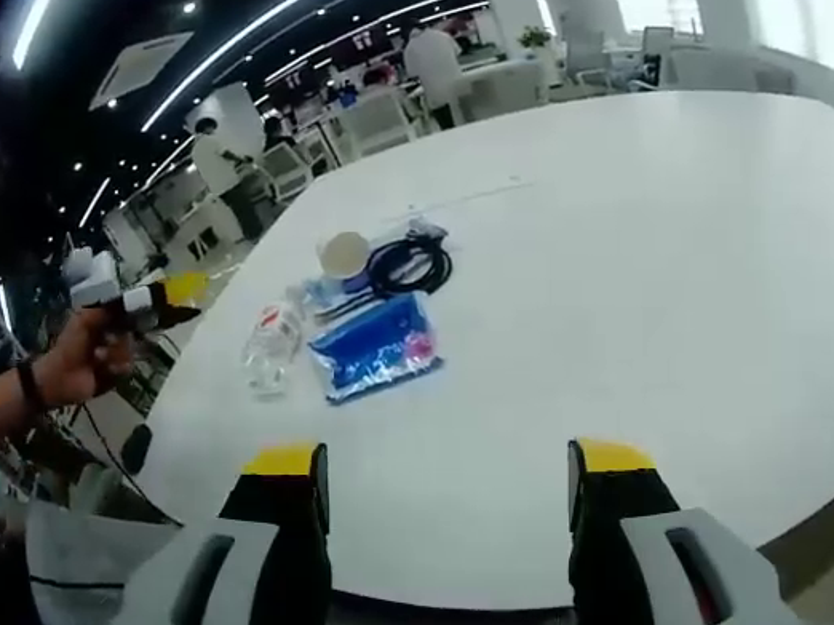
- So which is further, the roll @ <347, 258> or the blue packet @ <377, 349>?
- The roll sits farther back.
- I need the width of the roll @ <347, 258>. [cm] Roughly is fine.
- Best guess: 7cm.
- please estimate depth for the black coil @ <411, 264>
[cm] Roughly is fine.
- 46cm, roughly.
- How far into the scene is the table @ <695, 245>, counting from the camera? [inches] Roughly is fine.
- Roughly 12in.
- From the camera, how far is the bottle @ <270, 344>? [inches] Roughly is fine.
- That's 15in.
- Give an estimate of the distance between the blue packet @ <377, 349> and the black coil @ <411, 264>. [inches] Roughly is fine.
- Roughly 6in.
